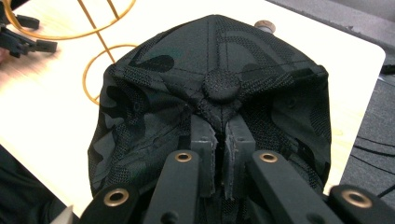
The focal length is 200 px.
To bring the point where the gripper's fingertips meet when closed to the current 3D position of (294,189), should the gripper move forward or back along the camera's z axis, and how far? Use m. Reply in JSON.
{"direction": "back", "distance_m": 0.056}

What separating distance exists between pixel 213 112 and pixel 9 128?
0.461 meters

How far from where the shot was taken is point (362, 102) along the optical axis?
0.388 meters

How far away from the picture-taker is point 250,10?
19.74 inches

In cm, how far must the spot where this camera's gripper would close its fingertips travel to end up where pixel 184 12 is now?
47.0

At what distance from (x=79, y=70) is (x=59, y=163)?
0.201 metres

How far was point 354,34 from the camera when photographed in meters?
1.241

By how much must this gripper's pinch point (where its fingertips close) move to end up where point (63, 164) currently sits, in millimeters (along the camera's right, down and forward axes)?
(-241, 85, 237)

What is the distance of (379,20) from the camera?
4.191 ft

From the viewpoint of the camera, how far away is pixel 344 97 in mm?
394

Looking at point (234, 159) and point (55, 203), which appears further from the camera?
point (55, 203)

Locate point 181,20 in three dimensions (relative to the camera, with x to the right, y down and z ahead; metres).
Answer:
(-0.039, -0.224, 0.494)

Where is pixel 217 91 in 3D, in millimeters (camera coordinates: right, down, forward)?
(9, -9, 94)

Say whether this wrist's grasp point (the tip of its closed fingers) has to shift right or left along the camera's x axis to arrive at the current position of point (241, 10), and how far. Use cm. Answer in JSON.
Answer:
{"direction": "right", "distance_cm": 10.2}

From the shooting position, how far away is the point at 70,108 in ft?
1.304

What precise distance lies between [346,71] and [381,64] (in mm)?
77

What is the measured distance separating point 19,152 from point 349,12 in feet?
5.821

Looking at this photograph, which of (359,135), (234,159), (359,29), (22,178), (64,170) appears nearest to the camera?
(234,159)

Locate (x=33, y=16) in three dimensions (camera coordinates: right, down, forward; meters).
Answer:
(-0.418, -0.240, 0.512)

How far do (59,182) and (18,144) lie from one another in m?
0.117

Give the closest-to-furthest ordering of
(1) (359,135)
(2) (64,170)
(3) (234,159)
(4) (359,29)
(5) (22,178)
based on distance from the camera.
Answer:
(3) (234,159) < (2) (64,170) < (5) (22,178) < (1) (359,135) < (4) (359,29)

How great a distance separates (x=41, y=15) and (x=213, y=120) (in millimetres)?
634

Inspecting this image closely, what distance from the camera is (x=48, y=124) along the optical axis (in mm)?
383

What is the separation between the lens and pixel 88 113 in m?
0.392

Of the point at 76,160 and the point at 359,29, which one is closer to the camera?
the point at 76,160

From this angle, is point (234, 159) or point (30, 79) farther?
point (30, 79)

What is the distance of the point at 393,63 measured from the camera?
1140 mm
